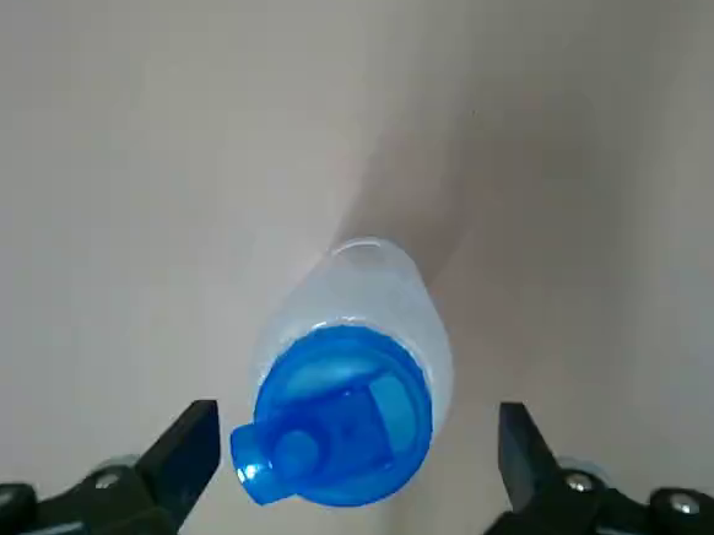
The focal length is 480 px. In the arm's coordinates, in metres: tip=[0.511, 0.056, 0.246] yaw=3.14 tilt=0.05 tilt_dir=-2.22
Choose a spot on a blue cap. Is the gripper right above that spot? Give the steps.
Blue cap: pixel (339, 417)
Going straight down, the gripper lands at: (362, 409)
Offset right in the picture ≈ -0.006 m
Offset up in the picture ≈ 0.001 m
Picture right, in the arm's axes = (cos(yaw), sin(yaw)) = (cos(3.14), sin(3.14)) = (-1.000, 0.002)
Picture up, in the arm's axes = (-sin(yaw), cos(yaw)) = (-0.002, -1.000)
Move = offset right × picture right + offset up × picture up = -0.006 × (-1.000, 0.002) + 0.001 × (-0.002, -1.000) = (0.006, -0.001) m
New position = tip + move = (0.511, 0.056) + (0.006, -0.001) = (0.517, 0.055) m
Distance to move = √(0.006² + (-0.001)²) = 0.006 m
Lined up (within 0.02 m)? 0.006 < 0.02, so yes
